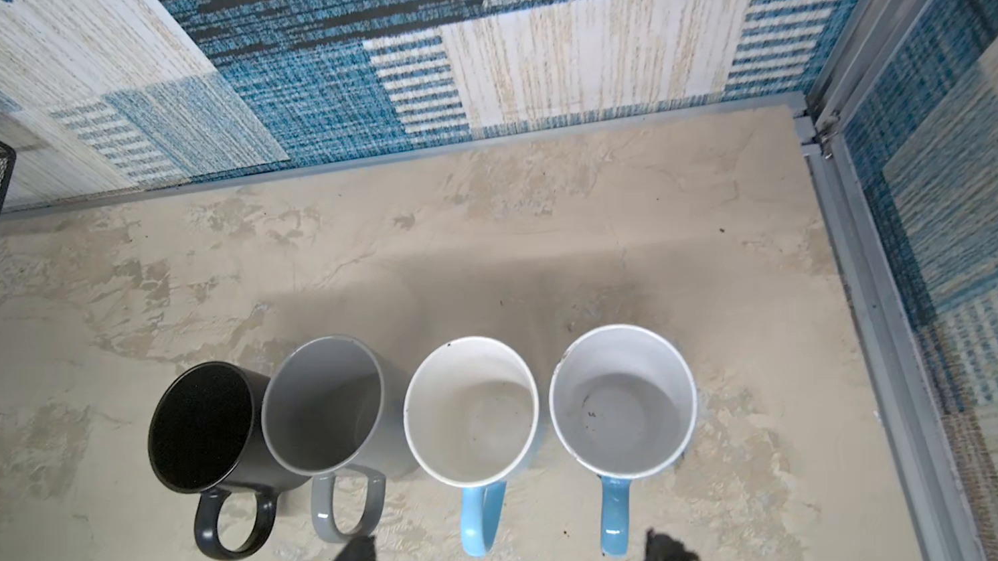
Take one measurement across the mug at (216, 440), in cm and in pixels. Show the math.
Real size ≈ 13.5 cm
Edge pixels: (188, 369), (260, 547)
Size in pixels = √((260 − 188)² + (547 − 369)²) = 192 px
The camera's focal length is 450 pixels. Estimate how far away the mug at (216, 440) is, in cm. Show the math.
Depth = focal length × real size ÷ size in pixels = 450 × 13.5 ÷ 192 = 31.6 cm
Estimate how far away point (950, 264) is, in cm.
33.4
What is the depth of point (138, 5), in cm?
35.9
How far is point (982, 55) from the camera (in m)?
0.294
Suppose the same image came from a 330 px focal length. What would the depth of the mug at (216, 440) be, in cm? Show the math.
Depth = focal length × real size ÷ size in pixels = 330 × 13.5 ÷ 192 = 23.2 cm
